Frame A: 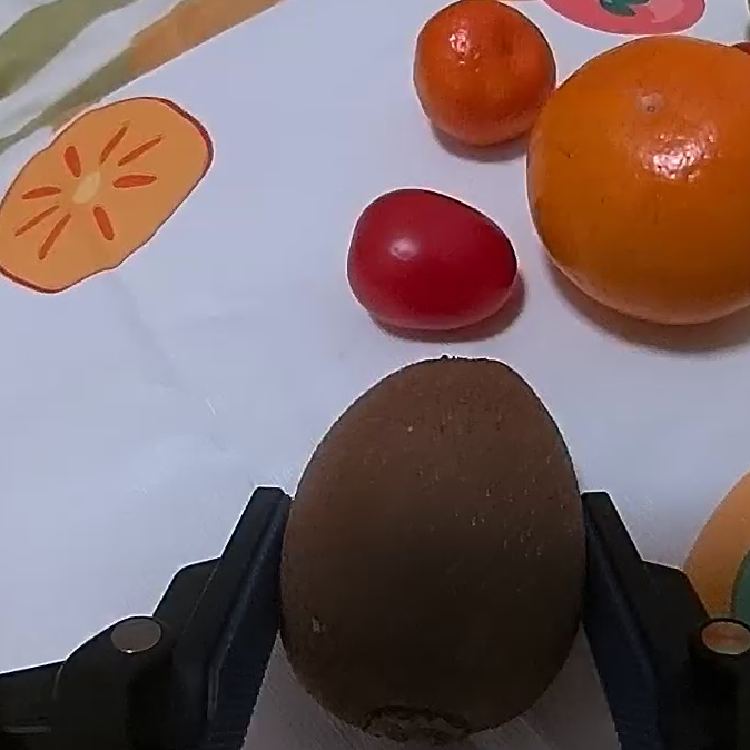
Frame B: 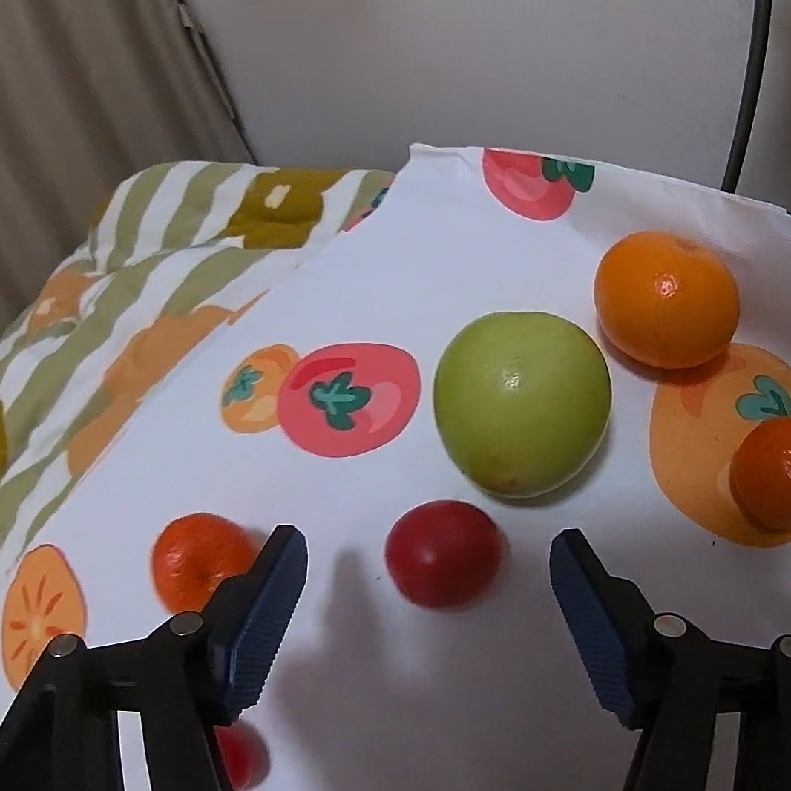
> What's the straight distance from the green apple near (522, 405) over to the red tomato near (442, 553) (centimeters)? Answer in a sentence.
As the crow flies, the green apple near (522, 405) to the red tomato near (442, 553) is 4.4 centimeters.
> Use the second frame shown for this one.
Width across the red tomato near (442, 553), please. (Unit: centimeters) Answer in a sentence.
Side to side, the width of the red tomato near (442, 553) is about 3.2 centimeters.
